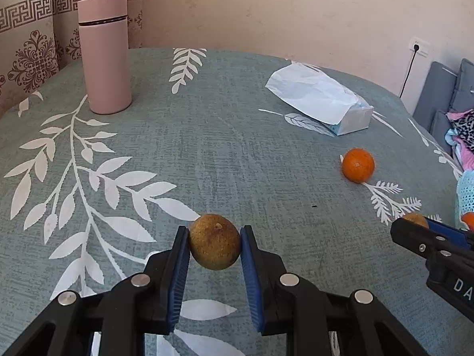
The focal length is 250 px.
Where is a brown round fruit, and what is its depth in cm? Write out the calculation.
Location: (216, 243)
Edges: (215, 214), (215, 270)
Apparent size = 270 - 214 = 56 px
Real size ~ 2.7 cm
Depth = focal length * real size / apparent size = 250 * 2.7 / 56 = 12.1 cm
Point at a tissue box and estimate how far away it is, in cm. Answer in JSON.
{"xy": [356, 119], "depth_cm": 31.3}
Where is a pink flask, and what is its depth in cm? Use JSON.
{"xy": [102, 15], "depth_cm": 22.5}
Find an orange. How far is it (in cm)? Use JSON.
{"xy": [358, 165], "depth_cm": 23.6}
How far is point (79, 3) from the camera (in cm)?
21.2
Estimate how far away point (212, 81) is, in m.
0.39
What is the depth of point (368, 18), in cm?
91.0
